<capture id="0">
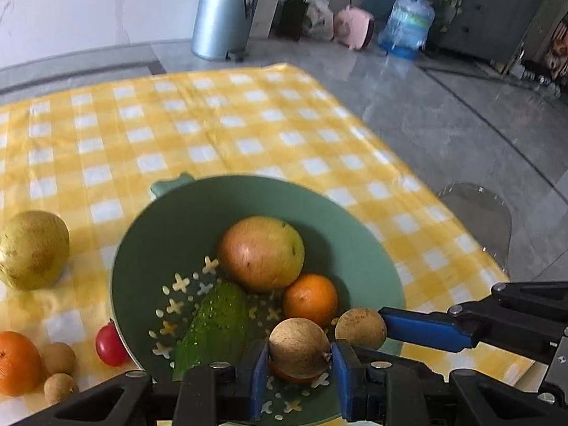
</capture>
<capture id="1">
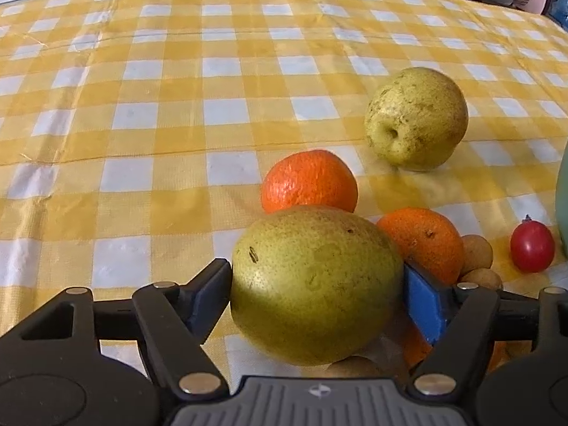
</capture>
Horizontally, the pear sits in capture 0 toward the left.
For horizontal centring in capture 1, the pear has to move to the left.
